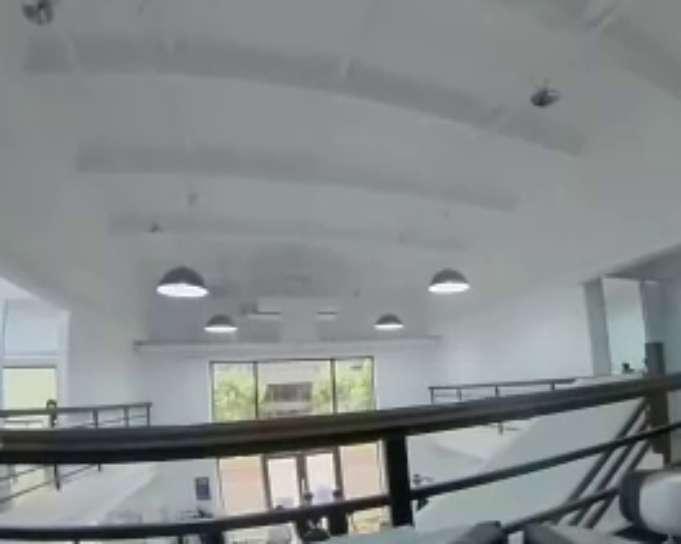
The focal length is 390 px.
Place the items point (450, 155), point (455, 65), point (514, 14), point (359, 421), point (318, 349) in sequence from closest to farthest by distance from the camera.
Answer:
point (359, 421) → point (514, 14) → point (455, 65) → point (450, 155) → point (318, 349)

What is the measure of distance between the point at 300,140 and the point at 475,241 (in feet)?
12.068

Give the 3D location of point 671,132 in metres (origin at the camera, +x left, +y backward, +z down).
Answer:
(-3.201, -2.994, -1.657)

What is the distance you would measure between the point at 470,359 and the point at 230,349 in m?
4.582

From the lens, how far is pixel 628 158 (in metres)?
3.599

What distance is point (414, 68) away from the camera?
11.953ft

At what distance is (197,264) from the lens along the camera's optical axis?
748.2cm

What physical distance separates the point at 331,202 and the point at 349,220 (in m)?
0.601

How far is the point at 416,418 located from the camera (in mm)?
1001

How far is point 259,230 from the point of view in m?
6.508

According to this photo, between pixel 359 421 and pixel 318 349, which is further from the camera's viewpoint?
pixel 318 349

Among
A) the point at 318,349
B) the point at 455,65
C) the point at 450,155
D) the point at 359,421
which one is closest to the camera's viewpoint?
the point at 359,421

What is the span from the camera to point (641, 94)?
3134mm

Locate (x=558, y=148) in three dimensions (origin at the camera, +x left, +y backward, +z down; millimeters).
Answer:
(-2470, -4172, -1613)

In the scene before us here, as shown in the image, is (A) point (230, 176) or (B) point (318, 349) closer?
(A) point (230, 176)

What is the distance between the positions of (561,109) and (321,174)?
3.037m

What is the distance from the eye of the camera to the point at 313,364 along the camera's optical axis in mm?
7729

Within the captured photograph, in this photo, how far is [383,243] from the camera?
6.692 meters

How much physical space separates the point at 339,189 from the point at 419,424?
499.2cm

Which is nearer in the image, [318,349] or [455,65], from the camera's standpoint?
[455,65]

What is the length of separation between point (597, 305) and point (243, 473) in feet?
27.137

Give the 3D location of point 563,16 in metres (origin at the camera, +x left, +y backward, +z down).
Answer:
(-1.535, -2.565, -2.151)

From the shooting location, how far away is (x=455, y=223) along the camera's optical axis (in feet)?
20.924
